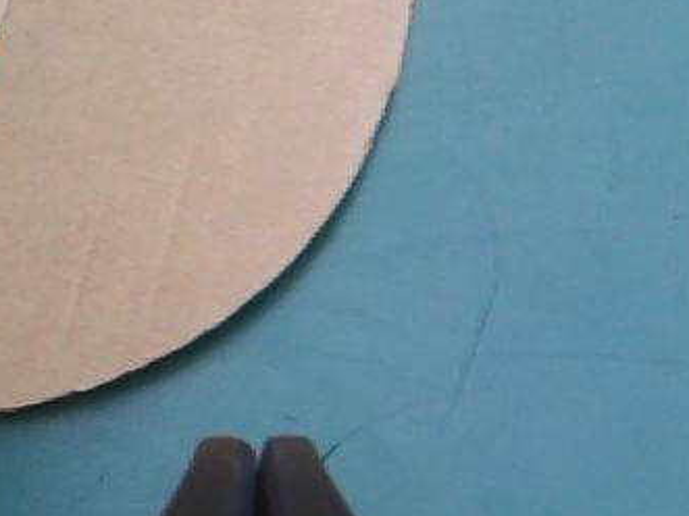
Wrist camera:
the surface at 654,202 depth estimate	23.0 centimeters
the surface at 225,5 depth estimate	23.6 centimeters
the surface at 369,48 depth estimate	23.5 centimeters
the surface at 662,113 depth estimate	23.8 centimeters
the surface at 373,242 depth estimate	22.0 centimeters
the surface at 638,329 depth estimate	22.0 centimeters
